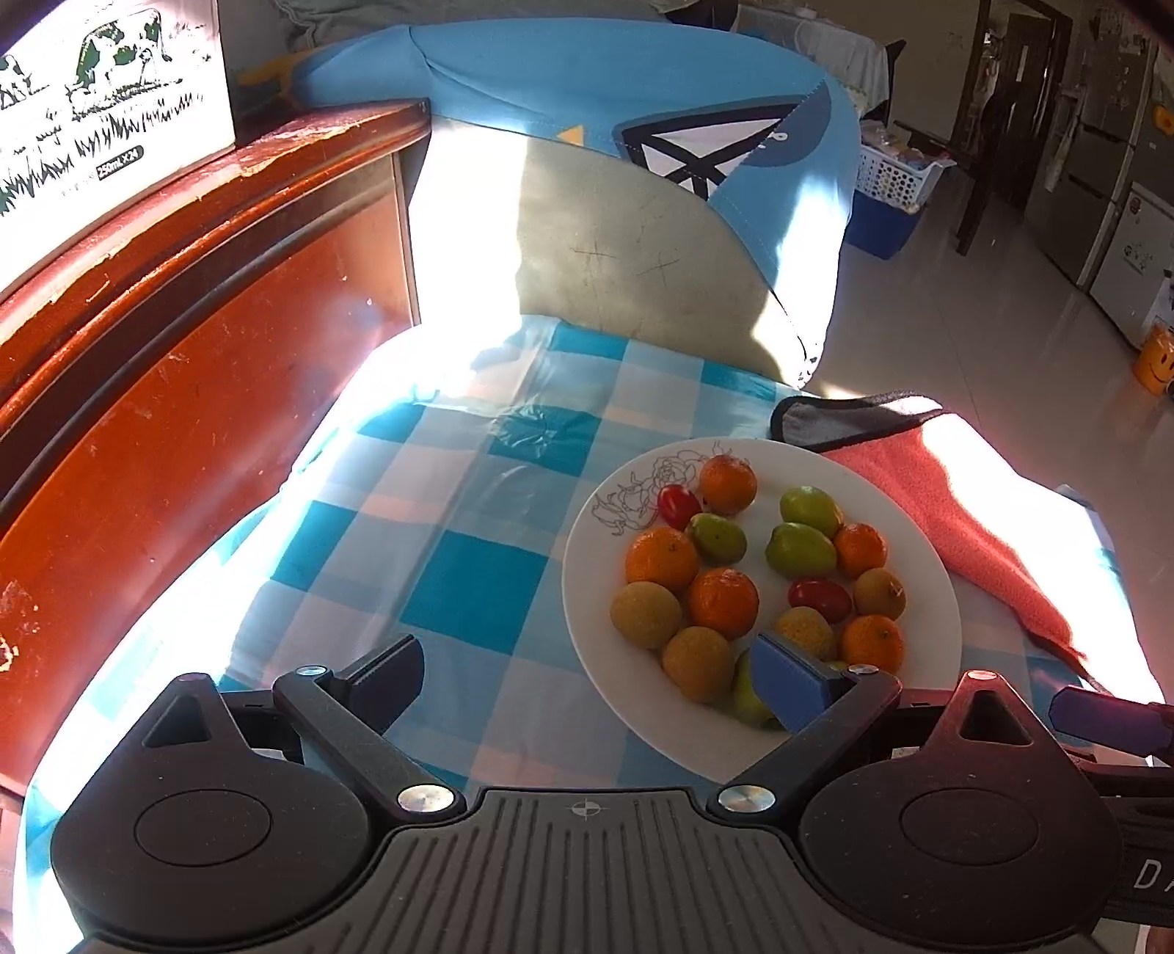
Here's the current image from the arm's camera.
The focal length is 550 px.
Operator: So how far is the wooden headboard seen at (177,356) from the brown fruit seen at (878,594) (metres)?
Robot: 0.346 m
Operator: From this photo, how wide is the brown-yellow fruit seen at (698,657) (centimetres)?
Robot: 2.6 cm
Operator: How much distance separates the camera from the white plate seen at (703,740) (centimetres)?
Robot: 19.6 cm
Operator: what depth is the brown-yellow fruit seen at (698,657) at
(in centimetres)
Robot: 20.5 cm
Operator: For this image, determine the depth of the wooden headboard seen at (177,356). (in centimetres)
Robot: 19.7 cm
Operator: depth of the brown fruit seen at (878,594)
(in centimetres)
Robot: 22.5 cm
